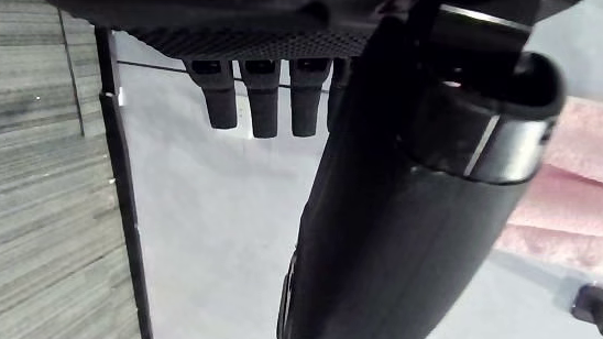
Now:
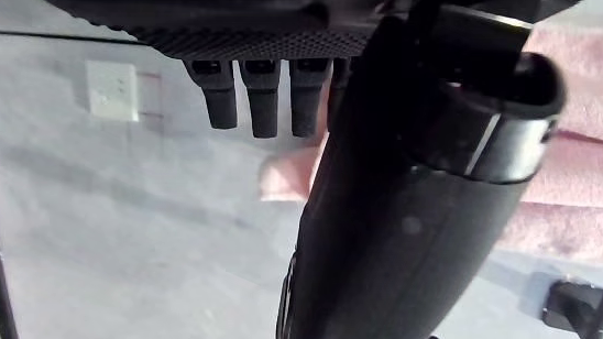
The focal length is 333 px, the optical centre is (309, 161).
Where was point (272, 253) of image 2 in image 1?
hidden
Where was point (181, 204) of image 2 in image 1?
[277, 190]
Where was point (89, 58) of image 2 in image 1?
hidden
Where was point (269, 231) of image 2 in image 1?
hidden
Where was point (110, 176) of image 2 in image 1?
[224, 169]
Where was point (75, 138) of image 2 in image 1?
[199, 140]
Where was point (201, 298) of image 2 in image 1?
hidden
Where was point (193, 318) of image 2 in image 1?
hidden
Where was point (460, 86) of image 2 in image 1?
on the gripper
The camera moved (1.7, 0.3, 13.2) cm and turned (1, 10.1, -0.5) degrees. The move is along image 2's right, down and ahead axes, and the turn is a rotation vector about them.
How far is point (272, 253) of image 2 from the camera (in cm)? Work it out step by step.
Same point in image 1: hidden, so can't triangulate
Depth ~ 49.6 cm
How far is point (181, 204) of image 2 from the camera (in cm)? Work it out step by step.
Same point in image 1: (277, 190)
Lens distortion: small
Corrected for the turn = (277, 190) rotated by (-1, -10.1, 0.5) degrees = (216, 196)
Shift in x = 216 - 181 = 35 px
Pixels from centre = 216 - 309 = -93 px
Depth = (focal length * move right - pixels from centre * move ahead) / shift = (333 * 1.7 - (-93) * 13.2) / 35 = (566.1 - (-1227.6)) / 35 = 1793.7 / 35 = 51.2 cm
